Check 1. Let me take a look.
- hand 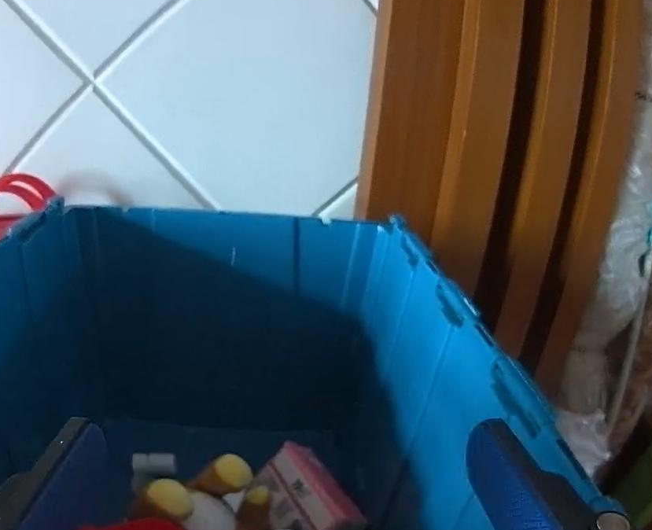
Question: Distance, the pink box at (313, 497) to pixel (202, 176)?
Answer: 0.529 meters

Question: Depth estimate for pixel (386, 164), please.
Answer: 0.706 meters

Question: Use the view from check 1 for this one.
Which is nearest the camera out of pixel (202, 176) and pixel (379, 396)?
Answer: pixel (379, 396)

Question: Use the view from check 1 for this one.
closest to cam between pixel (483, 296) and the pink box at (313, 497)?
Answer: the pink box at (313, 497)

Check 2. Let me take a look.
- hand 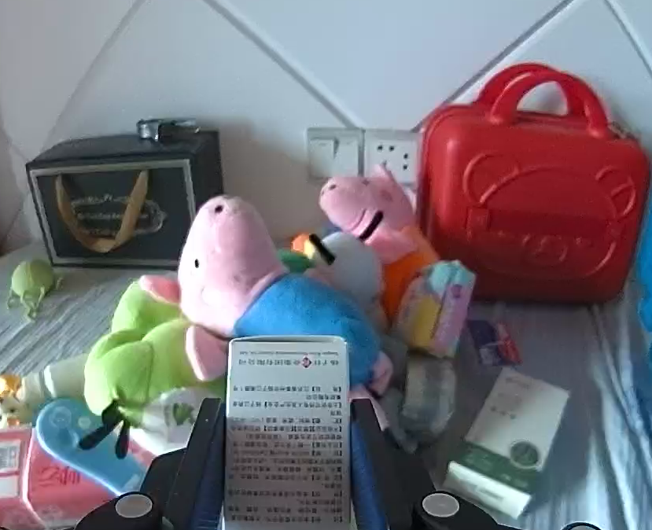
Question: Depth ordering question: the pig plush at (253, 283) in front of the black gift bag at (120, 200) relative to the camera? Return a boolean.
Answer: true

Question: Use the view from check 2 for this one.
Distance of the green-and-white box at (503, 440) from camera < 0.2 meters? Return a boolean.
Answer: false

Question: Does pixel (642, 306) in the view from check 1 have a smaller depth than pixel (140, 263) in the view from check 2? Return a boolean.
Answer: false

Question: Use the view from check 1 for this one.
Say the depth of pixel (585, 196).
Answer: 0.779 meters

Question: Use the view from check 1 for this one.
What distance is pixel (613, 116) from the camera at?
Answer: 0.725 meters

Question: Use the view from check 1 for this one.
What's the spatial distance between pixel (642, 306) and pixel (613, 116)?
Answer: 0.394 meters

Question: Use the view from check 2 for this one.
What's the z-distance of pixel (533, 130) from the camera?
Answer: 0.504 meters

